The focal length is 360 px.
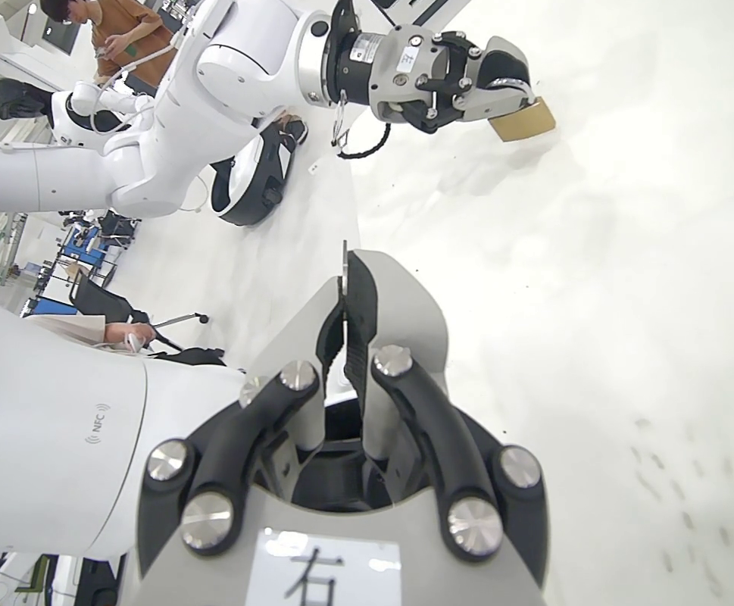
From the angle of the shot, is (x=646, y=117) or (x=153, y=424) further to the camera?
(x=153, y=424)

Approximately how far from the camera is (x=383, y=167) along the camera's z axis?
0.48m

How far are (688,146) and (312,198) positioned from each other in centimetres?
196.7

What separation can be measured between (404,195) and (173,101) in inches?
10.48

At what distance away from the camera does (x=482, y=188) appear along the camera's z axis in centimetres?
35.1

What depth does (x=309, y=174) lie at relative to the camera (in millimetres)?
2210

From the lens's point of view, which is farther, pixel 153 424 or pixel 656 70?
pixel 153 424

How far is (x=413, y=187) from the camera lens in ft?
1.39

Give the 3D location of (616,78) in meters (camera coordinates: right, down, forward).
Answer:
(0.202, -0.180, 0.288)

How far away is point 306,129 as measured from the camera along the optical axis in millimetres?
2496

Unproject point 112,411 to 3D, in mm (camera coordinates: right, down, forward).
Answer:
(-252, 110, 342)

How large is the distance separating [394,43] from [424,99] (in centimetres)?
5.5

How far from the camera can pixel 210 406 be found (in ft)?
1.34

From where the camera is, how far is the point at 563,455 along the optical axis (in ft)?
0.78

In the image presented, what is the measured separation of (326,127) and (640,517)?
245.0cm

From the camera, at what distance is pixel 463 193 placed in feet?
1.20

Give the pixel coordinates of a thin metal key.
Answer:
[345, 255]

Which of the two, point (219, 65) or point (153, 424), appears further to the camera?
point (153, 424)
